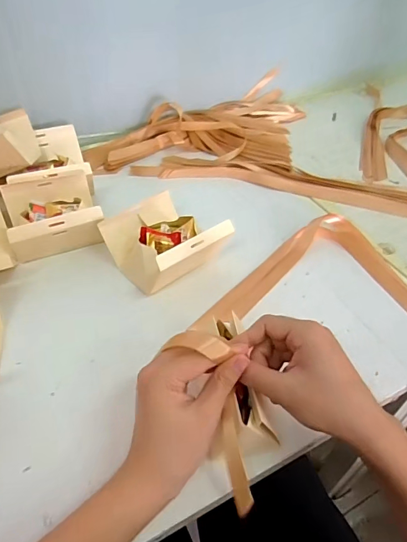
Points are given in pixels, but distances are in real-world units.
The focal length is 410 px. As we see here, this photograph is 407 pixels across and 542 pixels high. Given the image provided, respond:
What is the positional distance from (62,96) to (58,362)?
0.543 metres

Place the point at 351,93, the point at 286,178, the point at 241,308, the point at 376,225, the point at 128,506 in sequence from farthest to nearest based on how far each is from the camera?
the point at 351,93 → the point at 286,178 → the point at 376,225 → the point at 241,308 → the point at 128,506

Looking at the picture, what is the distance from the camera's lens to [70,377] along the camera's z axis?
47.2 cm

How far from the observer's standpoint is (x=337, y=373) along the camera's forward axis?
0.354 m

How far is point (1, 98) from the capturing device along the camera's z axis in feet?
2.390

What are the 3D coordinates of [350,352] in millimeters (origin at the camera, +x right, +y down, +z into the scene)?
(182, 101, 506)

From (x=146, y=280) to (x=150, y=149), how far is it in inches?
14.55

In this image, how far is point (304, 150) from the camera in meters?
0.836

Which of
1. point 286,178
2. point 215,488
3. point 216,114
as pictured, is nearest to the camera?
point 215,488

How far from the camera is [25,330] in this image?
51.3cm

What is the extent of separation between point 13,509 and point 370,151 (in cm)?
81.6

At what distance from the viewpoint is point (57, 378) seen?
1.542 feet

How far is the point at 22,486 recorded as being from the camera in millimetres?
392

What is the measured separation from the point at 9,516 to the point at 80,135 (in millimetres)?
671

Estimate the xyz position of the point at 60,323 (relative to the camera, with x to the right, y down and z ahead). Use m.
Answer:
(-0.184, 0.068, 0.524)

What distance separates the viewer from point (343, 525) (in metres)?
0.543

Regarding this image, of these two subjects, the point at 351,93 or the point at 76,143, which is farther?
the point at 351,93

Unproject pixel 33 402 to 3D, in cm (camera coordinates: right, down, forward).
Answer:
(-18.7, 14.4, 44.8)

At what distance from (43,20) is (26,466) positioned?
70.5 centimetres

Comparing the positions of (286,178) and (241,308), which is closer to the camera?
(241,308)

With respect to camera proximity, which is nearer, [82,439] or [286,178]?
[82,439]

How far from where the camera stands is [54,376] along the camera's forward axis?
0.472m

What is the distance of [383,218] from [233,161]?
0.952ft
